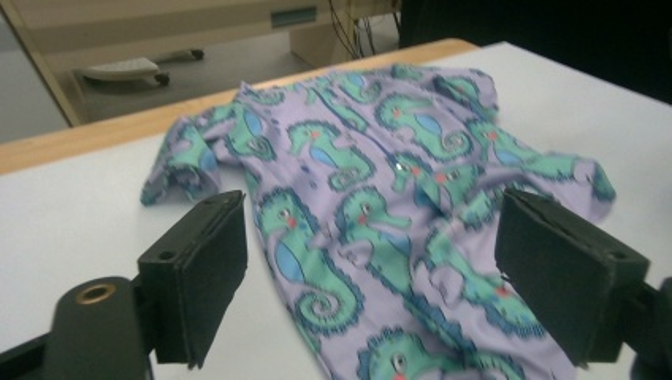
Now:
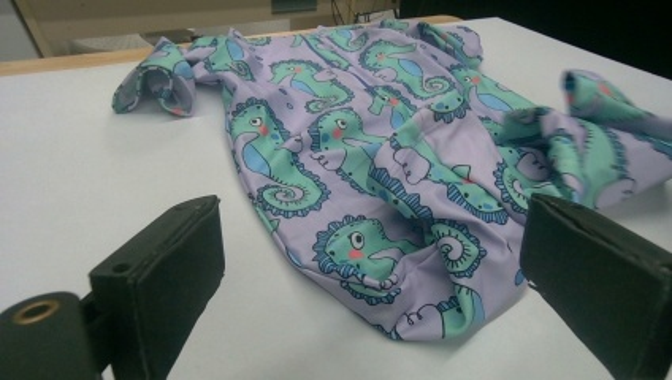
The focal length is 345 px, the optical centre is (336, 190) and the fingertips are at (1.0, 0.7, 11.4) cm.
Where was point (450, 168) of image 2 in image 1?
[483, 277]
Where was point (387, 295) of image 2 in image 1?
out of view
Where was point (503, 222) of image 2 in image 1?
[542, 341]
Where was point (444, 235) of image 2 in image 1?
[488, 365]
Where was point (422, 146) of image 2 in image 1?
[455, 258]
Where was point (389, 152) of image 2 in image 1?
[424, 275]
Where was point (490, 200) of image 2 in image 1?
[527, 315]
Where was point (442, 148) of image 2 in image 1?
[474, 255]
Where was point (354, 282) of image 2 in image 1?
out of view
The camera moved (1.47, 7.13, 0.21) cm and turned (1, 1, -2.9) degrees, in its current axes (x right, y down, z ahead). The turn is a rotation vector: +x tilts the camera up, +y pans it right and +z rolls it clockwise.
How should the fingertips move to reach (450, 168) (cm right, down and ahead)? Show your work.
In image 1: (483, 277)
Lens distortion: small
Without the rotation = (483, 277) rotated by (-1, -1, 2.9) degrees = (472, 290)
Parallax in y = 290 - 168 = 122 px
Pixels from centre = 290 - 190 = 100 px
Depth = (focal length · move down - pixels from centre · move ahead) / parallax = (345 · 7.13 - 100 · 0.21) / 122 = (2459.85 - 21) / 122 = 2438.85 / 122 = 20.0 cm
Right of the camera = (x - centre x) · depth / focal length = (450 - 336) · 20.0 / 345 = 6.6 cm
Down from the camera = (y - centre y) · depth / focal length = (168 - 190) · 20.0 / 345 = -1.3 cm
From the fingertips = (right, down, depth) - fingertips = (6.6, -1.3, 20.0) - (1.0, 0.7, 11.4) = (5.6, -2.0, 8.6) cm
If I closed now, would that point be between the fingertips? no
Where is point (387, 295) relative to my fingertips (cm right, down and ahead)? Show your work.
In image 1: out of view, so can't triangulate
Depth by eye ≈ 15.5 cm
Right of the camera = (x - centre x) · depth / focal length = (387 - 336) · 15.5 / 345 = 2.3 cm
Down from the camera = (y - centre y) · depth / focal length = (295 - 190) · 15.5 / 345 = 4.7 cm
From the fingertips = (right, down, depth) - fingertips = (2.3, 4.7, 15.5) - (1.0, 0.7, 11.4) = (1.3, 4.0, 4.1) cm
If I closed now, would that point be between the fingertips? no
